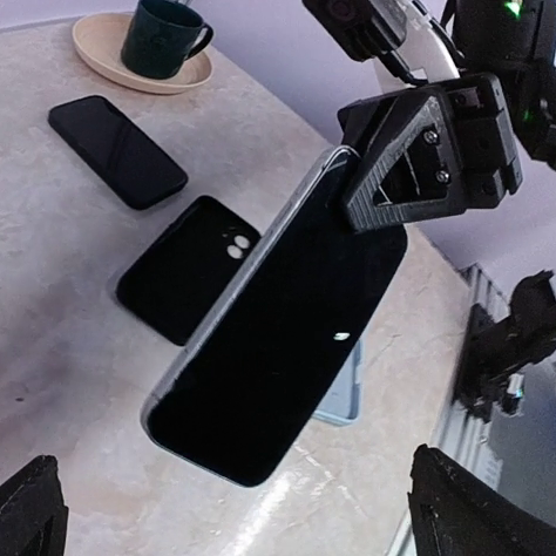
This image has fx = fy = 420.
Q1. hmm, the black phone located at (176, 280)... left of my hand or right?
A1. Left.

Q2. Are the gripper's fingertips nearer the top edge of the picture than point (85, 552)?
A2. Yes.

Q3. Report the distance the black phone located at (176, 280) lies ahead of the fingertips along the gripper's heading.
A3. 23.6 cm.

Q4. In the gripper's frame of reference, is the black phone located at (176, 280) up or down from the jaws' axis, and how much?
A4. 6.4 cm down.

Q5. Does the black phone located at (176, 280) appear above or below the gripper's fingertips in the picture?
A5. Above.

